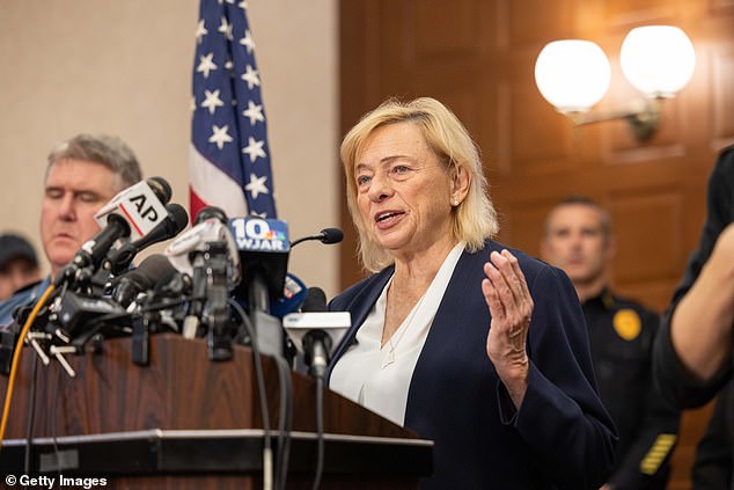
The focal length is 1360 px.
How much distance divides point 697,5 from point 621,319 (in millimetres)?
1882

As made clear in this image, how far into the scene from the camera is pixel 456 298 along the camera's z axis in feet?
10.8

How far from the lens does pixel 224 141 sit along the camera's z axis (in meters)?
4.85

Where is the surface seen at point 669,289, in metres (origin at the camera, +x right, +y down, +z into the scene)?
(1.53, 0.22, 6.84)

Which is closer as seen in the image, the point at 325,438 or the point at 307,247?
the point at 325,438

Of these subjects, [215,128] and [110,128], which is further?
[110,128]

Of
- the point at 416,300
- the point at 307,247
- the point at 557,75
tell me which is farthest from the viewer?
the point at 307,247

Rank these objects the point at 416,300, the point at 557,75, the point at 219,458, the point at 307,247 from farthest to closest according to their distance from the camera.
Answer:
1. the point at 307,247
2. the point at 557,75
3. the point at 416,300
4. the point at 219,458

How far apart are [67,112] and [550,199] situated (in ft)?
11.4

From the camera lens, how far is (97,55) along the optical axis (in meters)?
8.96

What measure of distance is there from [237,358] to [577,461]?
1.12 meters

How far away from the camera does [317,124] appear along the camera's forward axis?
8266 mm

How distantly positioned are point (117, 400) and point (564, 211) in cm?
408

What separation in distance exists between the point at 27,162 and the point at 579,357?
21.6 feet

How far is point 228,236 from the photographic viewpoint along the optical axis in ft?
7.55

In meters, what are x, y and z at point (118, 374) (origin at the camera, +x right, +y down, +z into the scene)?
(-0.41, 0.22, 2.26)

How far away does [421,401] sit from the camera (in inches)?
123

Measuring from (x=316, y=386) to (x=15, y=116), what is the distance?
24.0 ft

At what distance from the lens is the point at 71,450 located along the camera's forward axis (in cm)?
232

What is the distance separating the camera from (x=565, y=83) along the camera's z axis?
6.86m

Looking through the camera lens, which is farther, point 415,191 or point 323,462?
point 415,191

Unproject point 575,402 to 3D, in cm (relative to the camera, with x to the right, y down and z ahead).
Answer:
(47, 36, 308)

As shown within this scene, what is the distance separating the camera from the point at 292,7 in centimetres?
838
